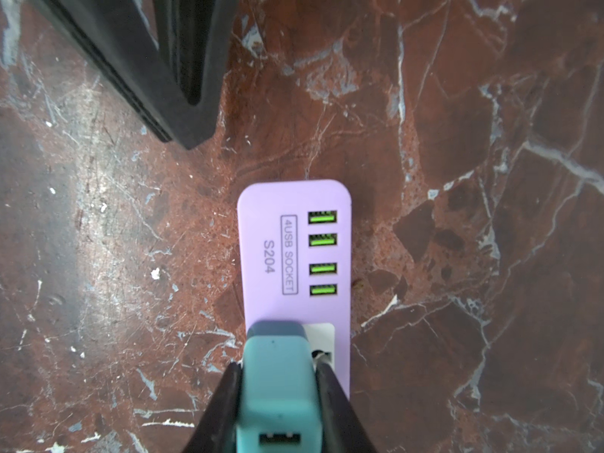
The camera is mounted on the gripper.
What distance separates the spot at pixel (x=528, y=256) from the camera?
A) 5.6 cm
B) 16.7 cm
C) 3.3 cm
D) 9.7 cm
B) 16.7 cm
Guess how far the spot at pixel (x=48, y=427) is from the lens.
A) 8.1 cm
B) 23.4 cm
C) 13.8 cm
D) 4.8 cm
C) 13.8 cm
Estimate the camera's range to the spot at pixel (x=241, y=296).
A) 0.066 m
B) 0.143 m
B) 0.143 m
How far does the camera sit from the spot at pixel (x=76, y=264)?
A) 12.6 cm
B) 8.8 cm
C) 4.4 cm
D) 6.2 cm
A) 12.6 cm
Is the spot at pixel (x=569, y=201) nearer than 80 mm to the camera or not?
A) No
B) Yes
A) No
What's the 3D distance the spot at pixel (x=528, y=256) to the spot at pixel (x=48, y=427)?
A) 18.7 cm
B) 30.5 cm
B) 30.5 cm
